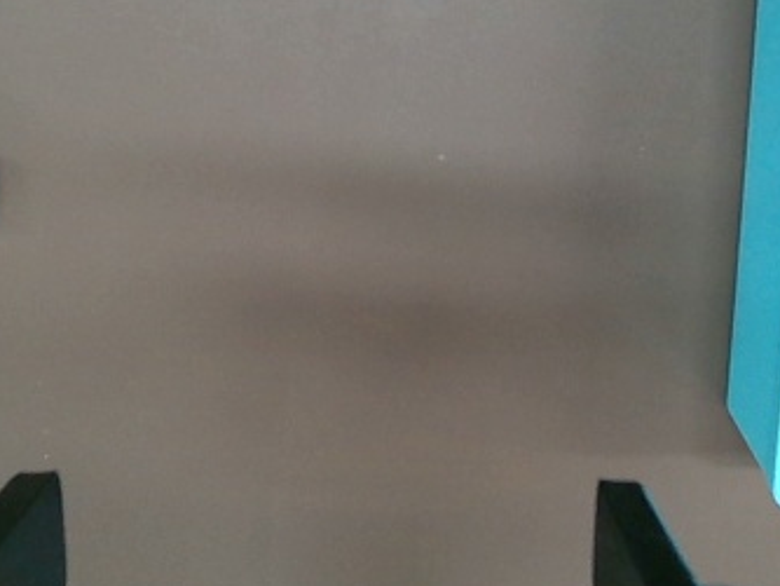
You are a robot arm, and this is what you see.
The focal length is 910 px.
Input: Is the teal bin near (771, 193) left or right of the robot hand?
Output: right
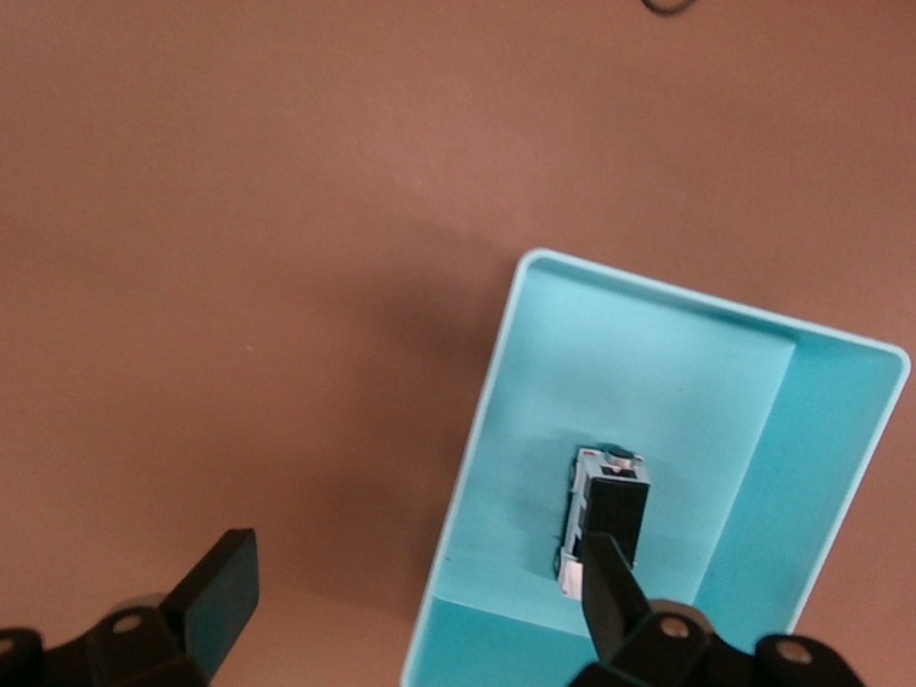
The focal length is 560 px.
Input: Is the white jeep toy near (608, 501) left or right of the robot hand?
Output: right
